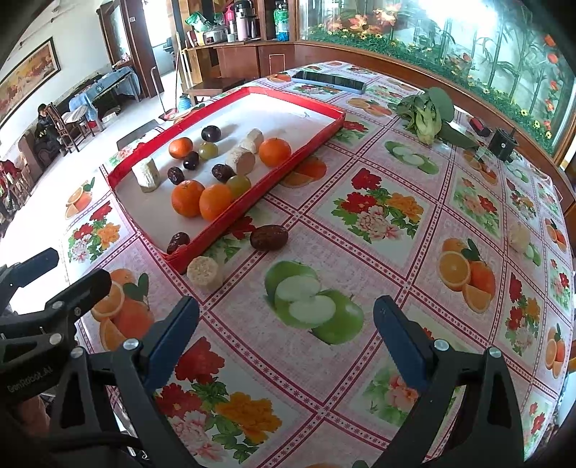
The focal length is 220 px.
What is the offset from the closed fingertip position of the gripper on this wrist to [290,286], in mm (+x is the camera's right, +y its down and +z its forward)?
(3, 3, 46)

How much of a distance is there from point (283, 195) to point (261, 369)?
0.17m

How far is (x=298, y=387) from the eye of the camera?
130mm

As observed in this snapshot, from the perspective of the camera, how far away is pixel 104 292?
0.10 metres

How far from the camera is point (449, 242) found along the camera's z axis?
0.624ft

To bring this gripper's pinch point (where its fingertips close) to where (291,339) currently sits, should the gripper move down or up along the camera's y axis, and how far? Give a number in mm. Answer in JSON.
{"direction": "down", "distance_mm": 39}

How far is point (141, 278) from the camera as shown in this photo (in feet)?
0.57

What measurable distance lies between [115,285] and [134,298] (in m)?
0.03

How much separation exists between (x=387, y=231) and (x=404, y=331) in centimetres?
14.1

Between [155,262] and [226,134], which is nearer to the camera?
[155,262]

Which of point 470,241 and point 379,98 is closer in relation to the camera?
point 470,241

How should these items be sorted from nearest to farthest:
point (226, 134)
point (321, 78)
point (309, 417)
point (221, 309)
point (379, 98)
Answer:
point (309, 417) < point (221, 309) < point (226, 134) < point (379, 98) < point (321, 78)

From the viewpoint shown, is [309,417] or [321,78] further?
[321,78]

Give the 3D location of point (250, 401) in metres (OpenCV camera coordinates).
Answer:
(-0.025, 0.115, 0.123)

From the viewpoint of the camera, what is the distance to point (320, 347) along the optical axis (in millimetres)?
148

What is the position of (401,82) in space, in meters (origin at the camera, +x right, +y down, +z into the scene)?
(0.328, -0.440, 0.450)

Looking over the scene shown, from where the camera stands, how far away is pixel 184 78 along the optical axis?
1579mm

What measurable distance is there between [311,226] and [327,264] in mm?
40

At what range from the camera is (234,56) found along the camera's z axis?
1.15m

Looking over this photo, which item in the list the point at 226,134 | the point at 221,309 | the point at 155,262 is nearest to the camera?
the point at 221,309

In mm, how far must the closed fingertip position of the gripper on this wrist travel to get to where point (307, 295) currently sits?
45

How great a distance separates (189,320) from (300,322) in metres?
0.09

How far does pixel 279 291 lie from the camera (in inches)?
6.80

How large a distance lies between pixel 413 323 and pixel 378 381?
0.288 feet

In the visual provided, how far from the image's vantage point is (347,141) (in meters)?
0.28

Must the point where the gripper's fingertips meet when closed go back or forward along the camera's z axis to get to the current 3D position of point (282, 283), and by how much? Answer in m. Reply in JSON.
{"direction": "forward", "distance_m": 0.047}

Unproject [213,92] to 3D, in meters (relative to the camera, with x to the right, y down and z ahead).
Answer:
(-0.476, -0.951, 1.175)
